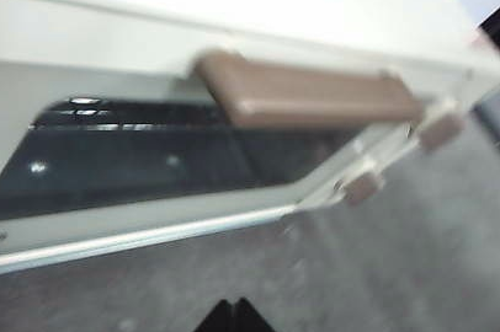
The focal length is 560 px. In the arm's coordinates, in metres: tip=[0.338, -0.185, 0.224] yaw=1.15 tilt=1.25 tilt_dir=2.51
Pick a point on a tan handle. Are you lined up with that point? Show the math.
Tan handle: pixel (306, 97)
Going straight down, the gripper lands: below the image
Offset right in the image ≈ 0.030 m
Offset up in the image ≈ 0.105 m
Image right, in the arm's axes = (cos(yaw), sin(yaw)) = (cos(1.15), sin(1.15)) = (0.408, 0.913)
Image up, in the arm's axes = (-sin(yaw), cos(yaw)) = (-0.913, 0.408)
Move = offset right × image right + offset up × image up = 0.030 × (0.408, 0.913) + 0.105 × (-0.913, 0.408) = (-0.084, 0.070) m
Target = tip + move = (0.338, -0.185) + (-0.084, 0.070) = (0.254, -0.115) m
Length of the move = √((-0.084)² + 0.070²) = 0.109 m
Lined up (within 0.02 m)? 0.109 ≥ 0.02, so no
